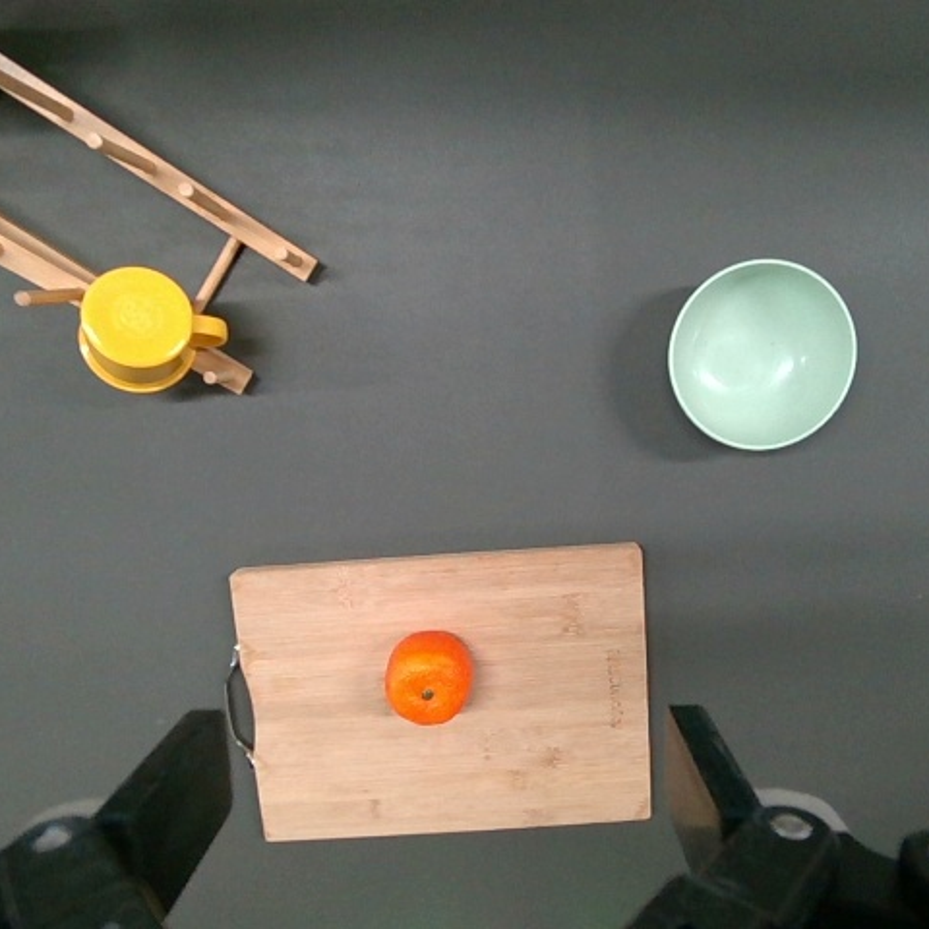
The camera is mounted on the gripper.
### Looking at this photo directly, which side of the picture is the yellow cup on, right or left?
Left.

### With the camera held level facing south, which way from centre lies the yellow cup, east or west?
East.

